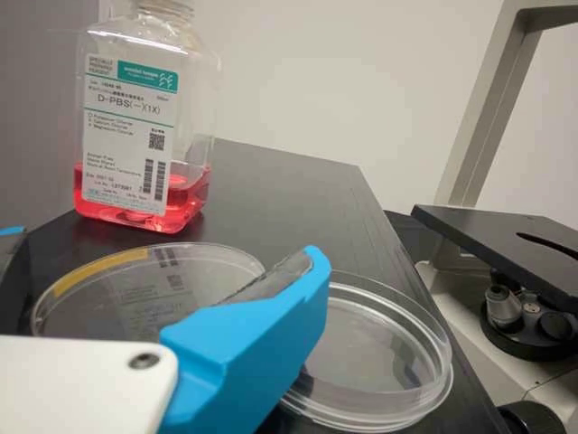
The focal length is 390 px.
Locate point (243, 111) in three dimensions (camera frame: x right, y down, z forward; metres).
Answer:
(-0.128, -0.290, 1.094)

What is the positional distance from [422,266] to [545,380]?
5.92 inches

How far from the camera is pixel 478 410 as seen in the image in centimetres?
15.9

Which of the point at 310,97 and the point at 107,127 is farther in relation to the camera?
the point at 310,97

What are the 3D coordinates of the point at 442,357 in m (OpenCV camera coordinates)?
(0.064, 0.059, 0.166)

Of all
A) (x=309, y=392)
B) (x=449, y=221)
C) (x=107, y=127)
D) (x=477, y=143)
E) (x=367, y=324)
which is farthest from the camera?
(x=477, y=143)

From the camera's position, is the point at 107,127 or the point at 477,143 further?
the point at 477,143

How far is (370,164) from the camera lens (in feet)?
3.75

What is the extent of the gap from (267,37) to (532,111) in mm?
732

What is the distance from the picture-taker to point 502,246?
31.4 centimetres

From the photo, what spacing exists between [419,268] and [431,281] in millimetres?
20

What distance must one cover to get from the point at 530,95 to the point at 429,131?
0.857 ft

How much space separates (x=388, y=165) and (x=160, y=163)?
97.2 centimetres

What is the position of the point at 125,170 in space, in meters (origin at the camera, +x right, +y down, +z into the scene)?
(-0.108, -0.030, 0.262)

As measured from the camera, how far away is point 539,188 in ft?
3.68

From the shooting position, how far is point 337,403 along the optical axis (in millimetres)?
136

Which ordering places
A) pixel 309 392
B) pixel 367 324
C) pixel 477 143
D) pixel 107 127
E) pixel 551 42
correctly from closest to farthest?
pixel 309 392, pixel 367 324, pixel 107 127, pixel 477 143, pixel 551 42

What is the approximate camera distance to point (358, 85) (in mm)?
1075

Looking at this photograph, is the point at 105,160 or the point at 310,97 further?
the point at 310,97

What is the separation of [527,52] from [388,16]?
71.2 cm

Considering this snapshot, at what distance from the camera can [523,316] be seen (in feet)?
1.12

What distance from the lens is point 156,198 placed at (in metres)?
0.27

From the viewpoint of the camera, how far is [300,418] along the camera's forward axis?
0.14 meters
